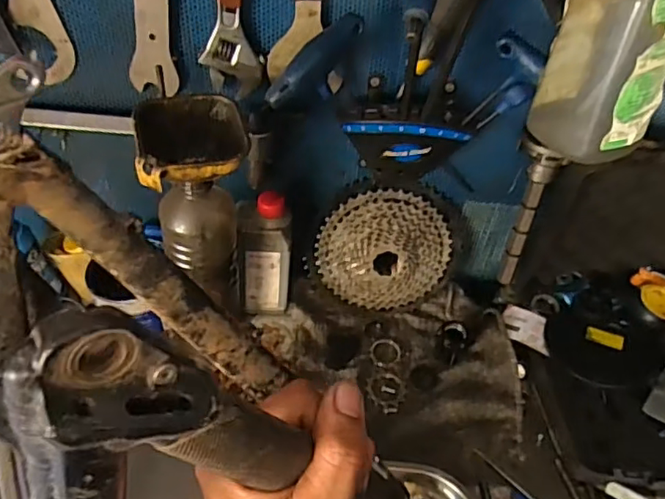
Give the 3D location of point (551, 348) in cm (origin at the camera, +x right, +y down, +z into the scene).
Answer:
(25.9, 11.6, 69.1)

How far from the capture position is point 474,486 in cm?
62.4

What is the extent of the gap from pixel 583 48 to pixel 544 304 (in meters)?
0.45

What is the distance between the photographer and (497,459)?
64.8 centimetres

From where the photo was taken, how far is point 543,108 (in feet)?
1.18

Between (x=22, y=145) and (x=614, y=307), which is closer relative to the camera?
(x=22, y=145)

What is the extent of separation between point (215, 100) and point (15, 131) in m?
0.29

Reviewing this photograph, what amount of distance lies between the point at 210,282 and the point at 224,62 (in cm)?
22.1

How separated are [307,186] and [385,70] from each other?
166mm

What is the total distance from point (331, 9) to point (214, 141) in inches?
6.56

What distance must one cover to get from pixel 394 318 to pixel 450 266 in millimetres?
102

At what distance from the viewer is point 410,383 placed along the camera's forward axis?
27.88 inches

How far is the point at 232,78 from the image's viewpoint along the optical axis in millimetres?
590

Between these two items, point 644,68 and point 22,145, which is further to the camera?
point 644,68

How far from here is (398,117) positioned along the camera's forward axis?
1.873ft

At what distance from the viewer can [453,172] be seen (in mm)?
681

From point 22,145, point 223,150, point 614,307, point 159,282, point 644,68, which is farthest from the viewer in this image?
point 614,307

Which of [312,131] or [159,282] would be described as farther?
[312,131]

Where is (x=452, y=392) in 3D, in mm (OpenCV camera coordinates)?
(144, 172, 701)

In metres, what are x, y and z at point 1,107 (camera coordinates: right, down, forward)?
(-0.140, -0.060, 0.248)

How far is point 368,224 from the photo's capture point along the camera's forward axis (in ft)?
2.29

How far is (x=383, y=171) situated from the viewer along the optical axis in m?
0.65

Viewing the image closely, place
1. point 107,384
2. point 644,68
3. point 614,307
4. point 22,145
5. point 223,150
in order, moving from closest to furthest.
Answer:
point 107,384, point 22,145, point 644,68, point 223,150, point 614,307
